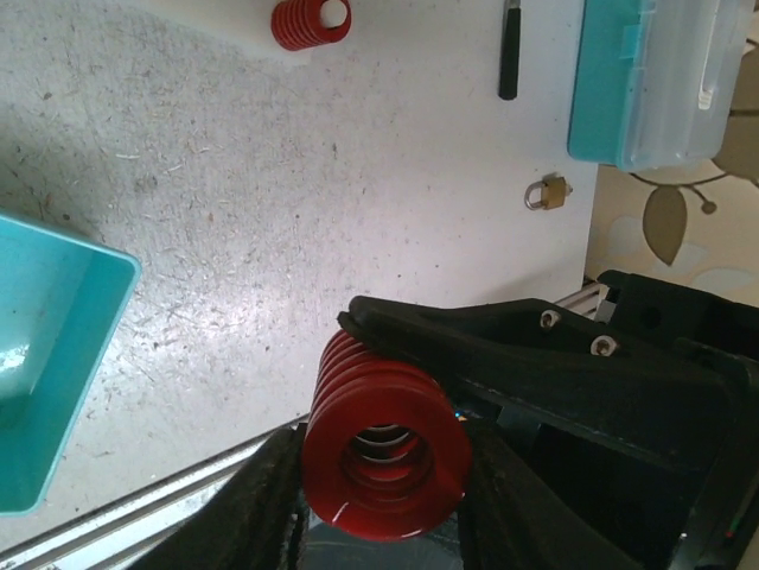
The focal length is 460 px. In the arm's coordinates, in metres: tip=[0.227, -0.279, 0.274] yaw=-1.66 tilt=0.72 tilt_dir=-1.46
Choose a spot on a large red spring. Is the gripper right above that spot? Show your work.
Large red spring: pixel (386, 445)
Where the gripper would land: (390, 453)
Gap right in the image ≈ 0.000 m
Gap up in the image ≈ 0.002 m
Image right, in the arm's axes = (cos(yaw), sin(yaw)) = (cos(-1.66), sin(-1.66)) = (-0.089, -0.996)
Image up, in the arm's axes = (-sin(yaw), cos(yaw)) = (0.996, -0.089)
Move = gap right · image right + gap up · image up = 0.000 · (-0.089, -0.996) + 0.002 · (0.996, -0.089) = (0.002, 0.000) m
Goal = tip + move = (0.227, -0.279) + (0.002, 0.000) = (0.229, -0.279) m
Length of the move = √(0.002² + 0.000²) = 0.002 m
Lined up (within 0.02 m)? 0.002 < 0.02, so yes
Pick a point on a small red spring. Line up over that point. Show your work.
Small red spring: pixel (299, 29)
Where the gripper would land: (390, 453)
Gap right in the image ≈ 0.111 m (as if seen from straight overhead; perspective puts the point's pixel left of the landing spot)
Gap up in the image ≈ 0.128 m
Image right, in the arm's axes = (cos(yaw), sin(yaw)) = (cos(-1.66), sin(-1.66)) = (-0.089, -0.996)
Image up, in the arm's axes = (-sin(yaw), cos(yaw)) = (0.996, -0.089)
Move = gap right · image right + gap up · image up = 0.111 · (-0.089, -0.996) + 0.128 · (0.996, -0.089) = (0.118, -0.122) m
Goal = tip + move = (0.227, -0.279) + (0.118, -0.122) = (0.345, -0.401) m
Length of the move = √(0.118² + (-0.122)²) = 0.170 m
Lined up before the move (within 0.02 m)? 0.170 ≥ 0.02, so no
